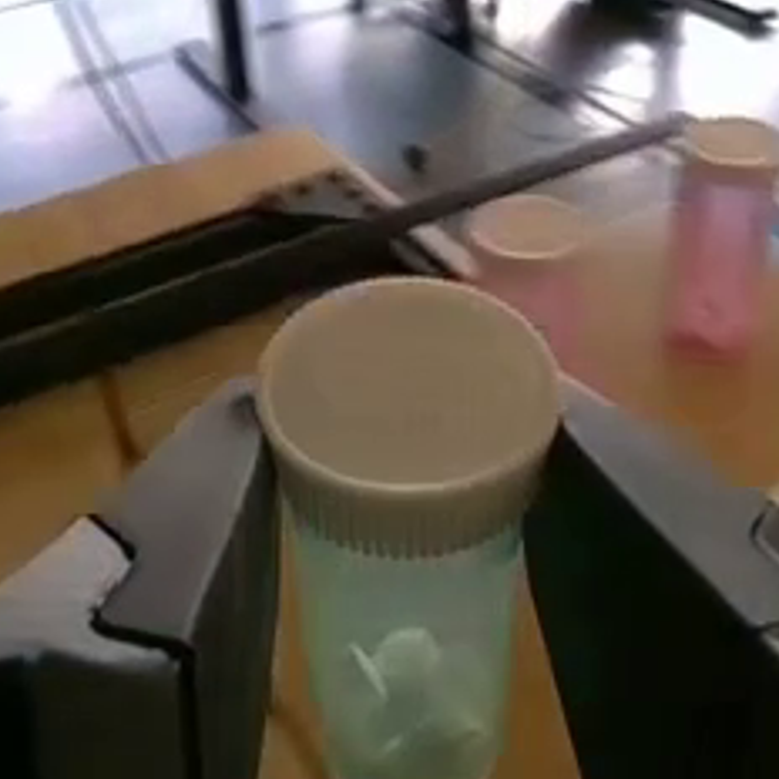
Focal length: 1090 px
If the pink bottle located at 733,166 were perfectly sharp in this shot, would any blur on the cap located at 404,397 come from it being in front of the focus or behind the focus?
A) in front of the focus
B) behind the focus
A) in front of the focus
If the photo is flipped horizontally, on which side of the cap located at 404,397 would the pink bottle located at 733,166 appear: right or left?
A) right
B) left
B) left
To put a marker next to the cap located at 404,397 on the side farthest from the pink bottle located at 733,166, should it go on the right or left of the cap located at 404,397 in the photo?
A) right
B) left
B) left
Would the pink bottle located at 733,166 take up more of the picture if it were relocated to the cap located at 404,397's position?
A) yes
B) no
A) yes
